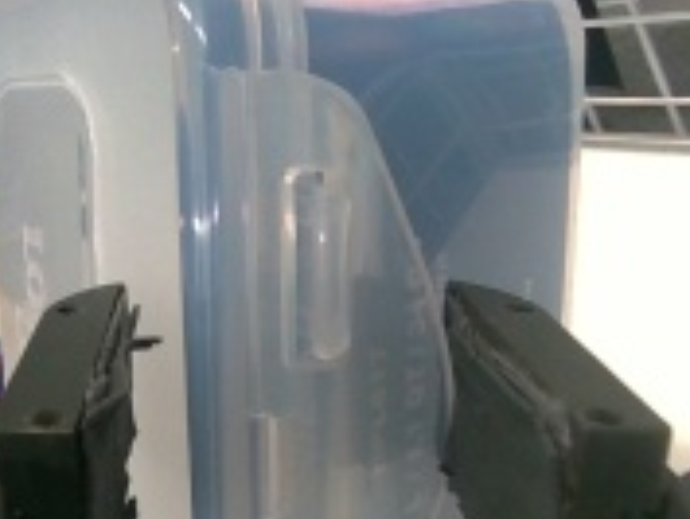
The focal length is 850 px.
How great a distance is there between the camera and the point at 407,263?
100mm

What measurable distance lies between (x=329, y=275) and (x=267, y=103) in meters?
0.02

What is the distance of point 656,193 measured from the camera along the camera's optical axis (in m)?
0.51

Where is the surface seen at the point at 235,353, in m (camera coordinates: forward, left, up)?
(0.087, 0.012, -0.010)

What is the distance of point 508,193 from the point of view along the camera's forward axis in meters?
0.12

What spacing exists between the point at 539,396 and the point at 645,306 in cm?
40.1

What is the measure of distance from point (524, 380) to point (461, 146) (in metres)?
0.04

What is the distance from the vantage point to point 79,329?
0.282 feet

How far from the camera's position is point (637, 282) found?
471 mm

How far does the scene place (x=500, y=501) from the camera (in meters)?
0.09

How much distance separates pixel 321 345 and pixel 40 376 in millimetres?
31

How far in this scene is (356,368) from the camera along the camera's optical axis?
0.10 metres

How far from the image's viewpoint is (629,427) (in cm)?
7.5

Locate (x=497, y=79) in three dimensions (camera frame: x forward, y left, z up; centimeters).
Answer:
(11.5, -1.9, 2.3)

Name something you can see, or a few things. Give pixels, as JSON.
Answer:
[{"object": "container", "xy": [33, 91]}]
